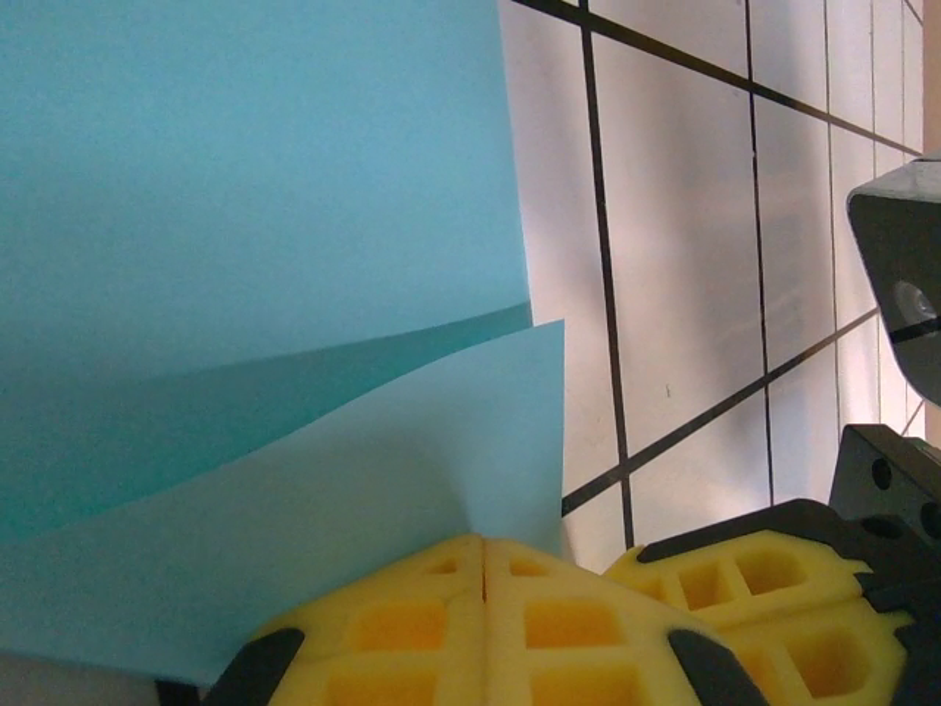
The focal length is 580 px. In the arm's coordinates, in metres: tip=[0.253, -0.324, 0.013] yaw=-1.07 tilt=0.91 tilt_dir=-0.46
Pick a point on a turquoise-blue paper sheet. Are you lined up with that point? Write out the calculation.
Turquoise-blue paper sheet: at (283, 378)
Where the gripper would land, going straight down: (453, 560)
Offset right in the image ≈ -0.032 m
Offset up in the image ≈ 0.031 m
Image right, in the arm's axes = (cos(yaw), sin(yaw)) = (cos(-1.07), sin(-1.07)) = (0.480, -0.877)
Image up, in the arm's axes = (-sin(yaw), cos(yaw)) = (0.877, 0.480)
Move = offset right × image right + offset up × image up = -0.032 × (0.480, -0.877) + 0.031 × (0.877, 0.480) = (0.012, 0.043) m
Goal = tip + move = (0.253, -0.324) + (0.012, 0.043) = (0.265, -0.281) m
Length of the move = √(0.012² + 0.043²) = 0.045 m
Lined up (within 0.02 m)? 0.045 ≥ 0.02, so no
